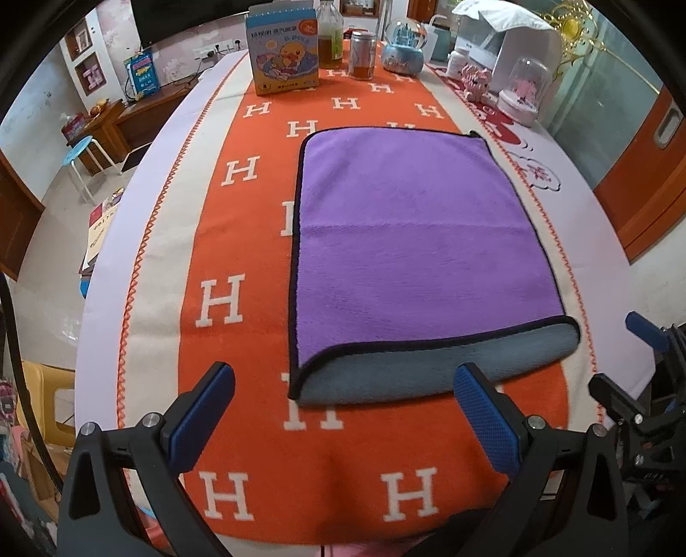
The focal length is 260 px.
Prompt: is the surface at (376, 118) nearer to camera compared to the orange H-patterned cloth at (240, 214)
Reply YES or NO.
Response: NO.

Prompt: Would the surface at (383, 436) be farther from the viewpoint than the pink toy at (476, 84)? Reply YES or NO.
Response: NO.

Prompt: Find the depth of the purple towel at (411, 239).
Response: ~246 millimeters.

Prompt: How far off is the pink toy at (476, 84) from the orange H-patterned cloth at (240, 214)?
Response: ~556 millimeters.

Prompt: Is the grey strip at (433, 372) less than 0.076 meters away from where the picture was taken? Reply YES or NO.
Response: NO.

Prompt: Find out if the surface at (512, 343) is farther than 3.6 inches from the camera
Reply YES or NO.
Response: YES.

